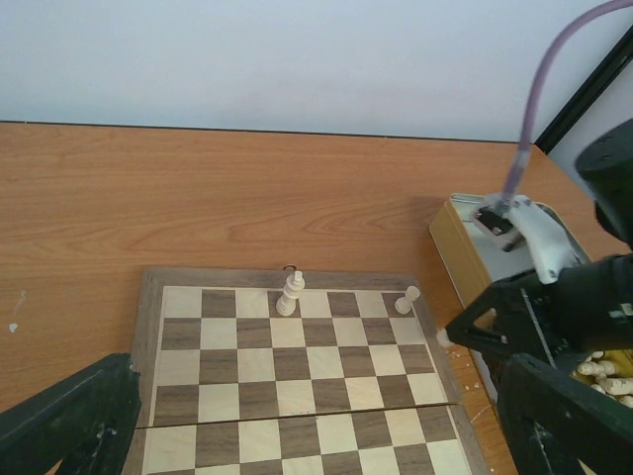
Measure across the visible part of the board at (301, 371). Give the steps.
Actual size ~ 27.6 cm
Opposite edges: (138, 371), (449, 371)
Size in the image = 449 - 138 = 311 px
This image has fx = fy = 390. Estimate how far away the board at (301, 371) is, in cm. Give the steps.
Distance from the camera = focal length * actual size / size in the image = 390 * 27.6 / 311 = 34.6 cm
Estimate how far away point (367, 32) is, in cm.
55.6
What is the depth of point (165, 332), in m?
0.32
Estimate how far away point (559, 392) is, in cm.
7.0
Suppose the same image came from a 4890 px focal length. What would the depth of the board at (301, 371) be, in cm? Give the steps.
Distance from the camera = focal length * actual size / size in the image = 4890 * 27.6 / 311 = 434.0 cm
